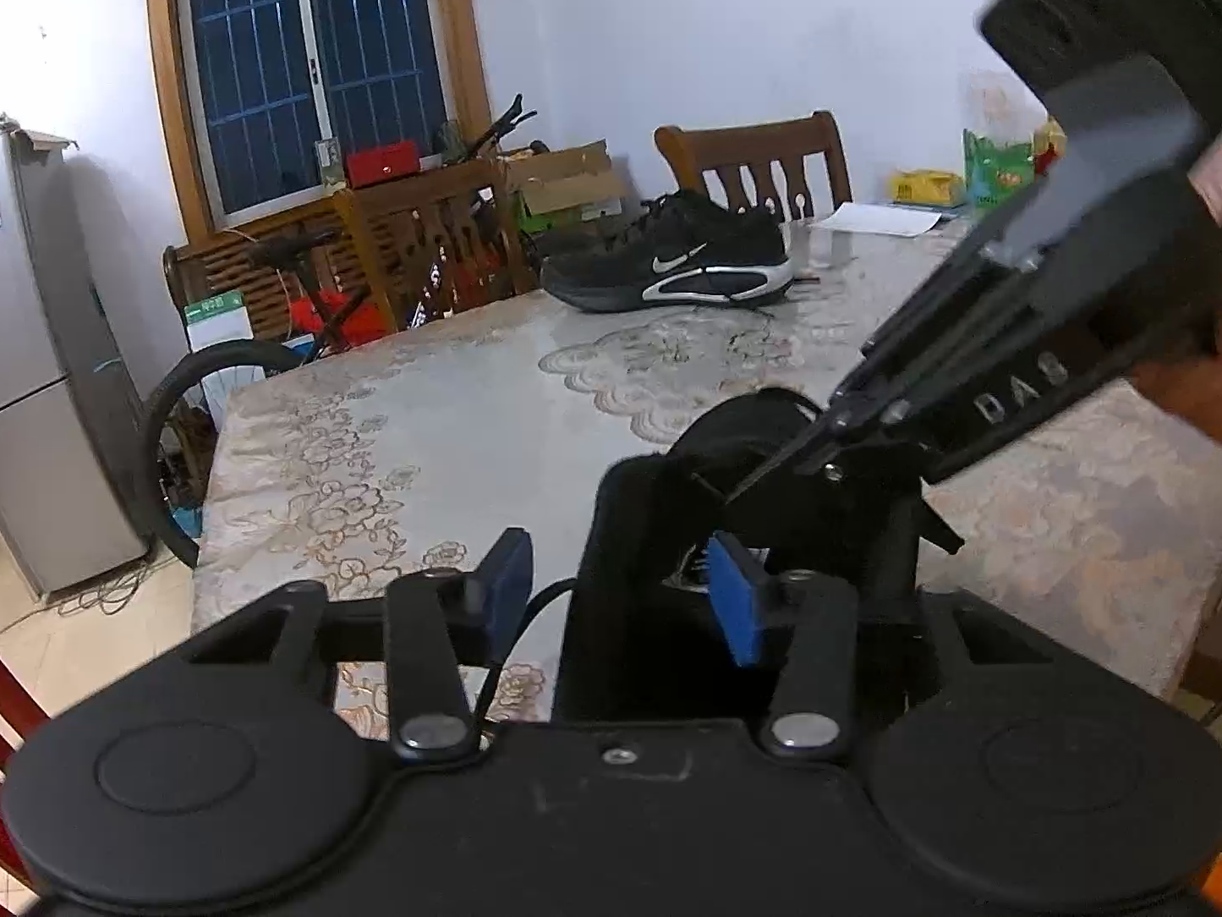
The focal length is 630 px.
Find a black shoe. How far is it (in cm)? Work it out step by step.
Pixel: (687, 250)
Edges: (663, 196), (668, 303)
Apparent size = √((668 − 663)² + (303 − 196)²) = 107 px
True size ≈ 11.8 cm
Depth = focal length × true size / apparent size = 630 × 11.8 / 107 = 69.5 cm
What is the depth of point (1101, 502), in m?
0.284
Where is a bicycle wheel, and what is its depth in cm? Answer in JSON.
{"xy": [174, 464], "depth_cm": 168.1}
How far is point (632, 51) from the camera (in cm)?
180.2
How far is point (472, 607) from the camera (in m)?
0.100
